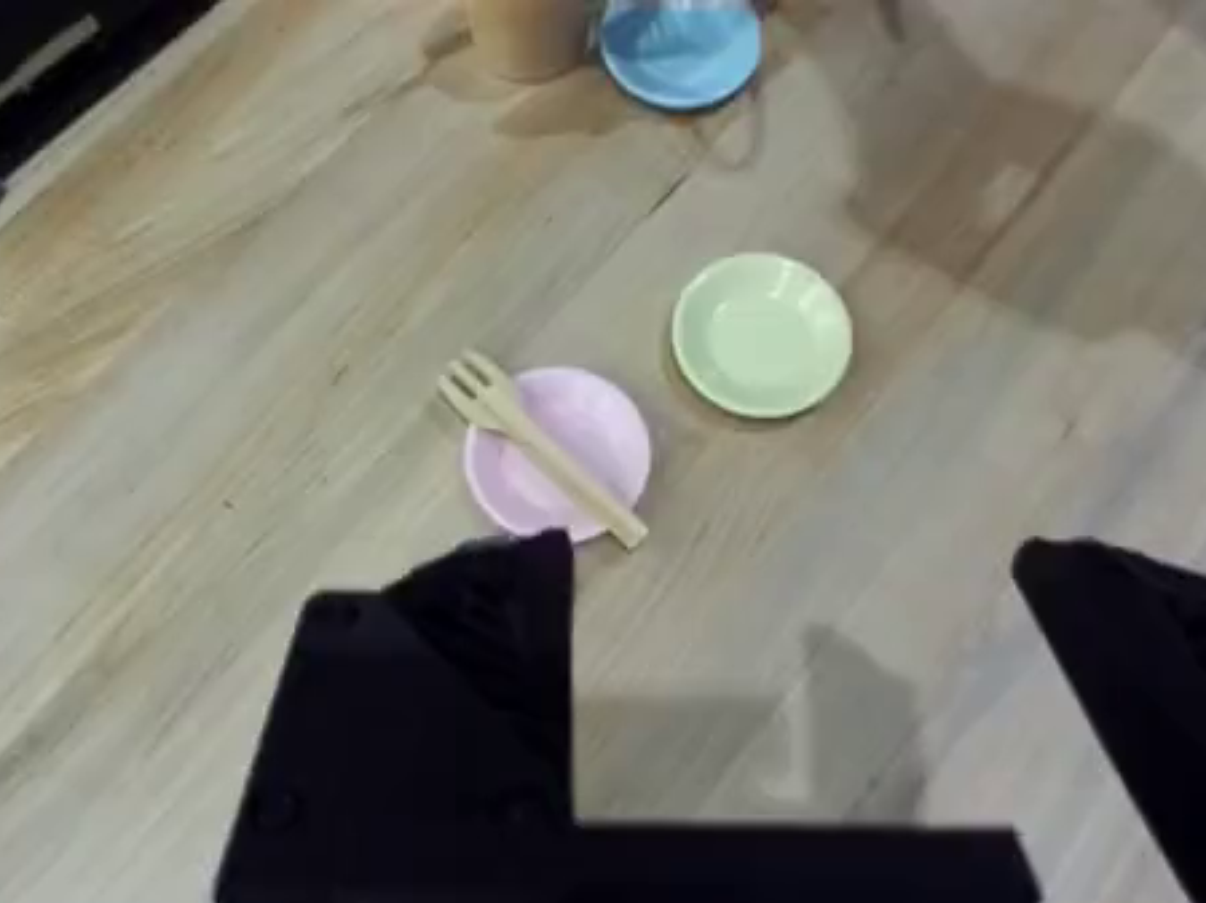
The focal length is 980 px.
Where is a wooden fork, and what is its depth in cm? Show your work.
Pixel: (481, 389)
Opposite edges: (451, 363), (633, 544)
Size in the image = √((633 − 451)² + (544 − 363)²) = 257 px
Actual size ≈ 11.2 cm
Distance = focal length × actual size / size in the image = 980 × 11.2 / 257 = 42.7 cm
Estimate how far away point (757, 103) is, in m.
0.479
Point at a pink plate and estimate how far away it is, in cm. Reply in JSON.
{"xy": [580, 405], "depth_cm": 42.5}
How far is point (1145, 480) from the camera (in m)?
0.425
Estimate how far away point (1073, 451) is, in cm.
42.9
